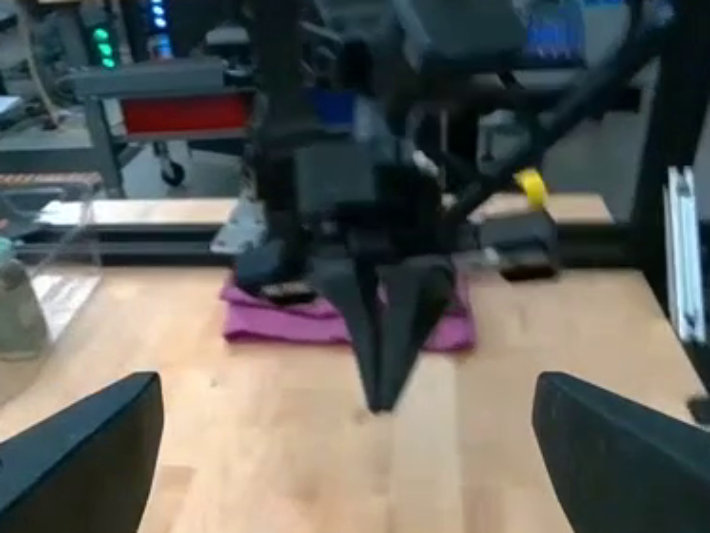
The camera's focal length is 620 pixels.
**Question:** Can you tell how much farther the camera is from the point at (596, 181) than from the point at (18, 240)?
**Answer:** 207.6 cm.

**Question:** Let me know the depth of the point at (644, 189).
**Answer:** Maybe 60.0 cm.

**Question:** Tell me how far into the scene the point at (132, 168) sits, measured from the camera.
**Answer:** I'd estimate 310.5 cm.

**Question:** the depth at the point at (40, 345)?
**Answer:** Approximately 55.0 cm.

